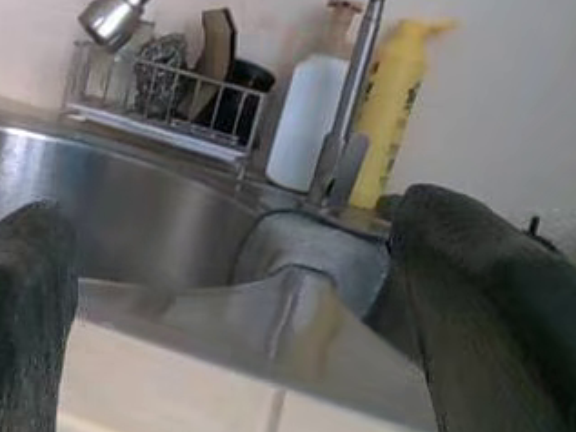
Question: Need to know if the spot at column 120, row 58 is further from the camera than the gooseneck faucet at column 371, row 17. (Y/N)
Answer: Y

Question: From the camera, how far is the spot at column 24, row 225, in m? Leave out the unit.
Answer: 0.086

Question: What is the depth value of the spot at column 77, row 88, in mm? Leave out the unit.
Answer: 749

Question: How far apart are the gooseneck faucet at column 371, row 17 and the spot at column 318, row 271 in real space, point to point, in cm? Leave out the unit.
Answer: 25.2

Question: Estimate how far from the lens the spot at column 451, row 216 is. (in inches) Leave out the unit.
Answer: 3.8

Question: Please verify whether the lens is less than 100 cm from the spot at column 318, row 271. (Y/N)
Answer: Y

